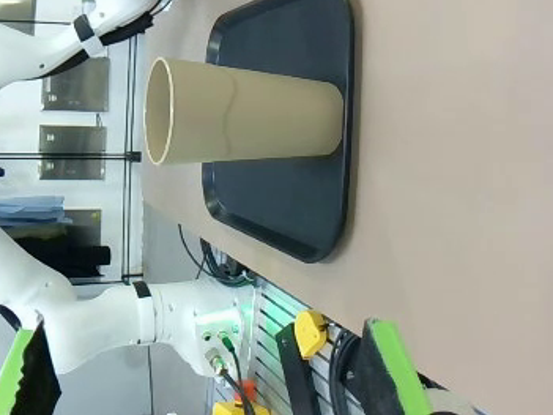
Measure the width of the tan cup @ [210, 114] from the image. 70 millimetres.
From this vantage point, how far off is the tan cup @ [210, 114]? 427 millimetres.
